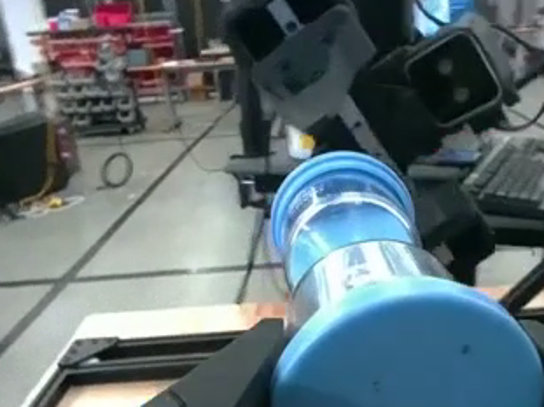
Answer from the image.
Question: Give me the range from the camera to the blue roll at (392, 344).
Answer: 0.079 m

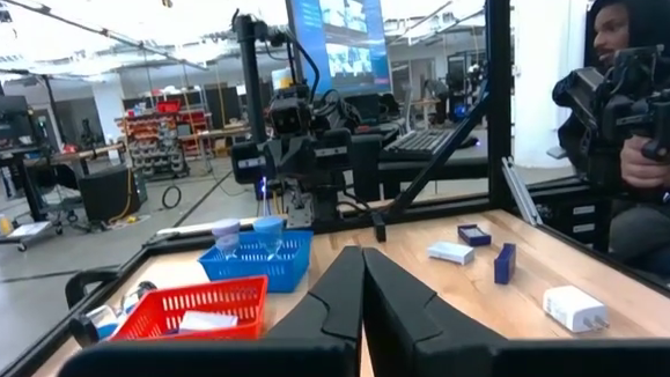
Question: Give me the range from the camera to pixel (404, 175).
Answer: 0.933 m

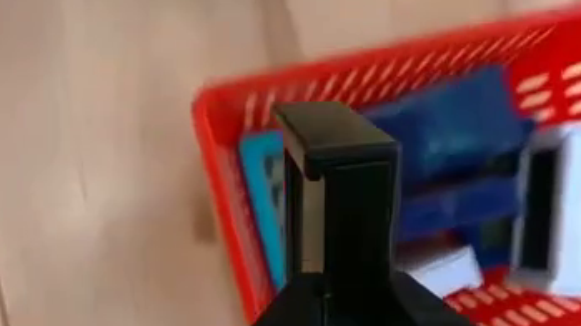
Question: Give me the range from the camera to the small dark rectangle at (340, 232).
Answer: 0.094 m

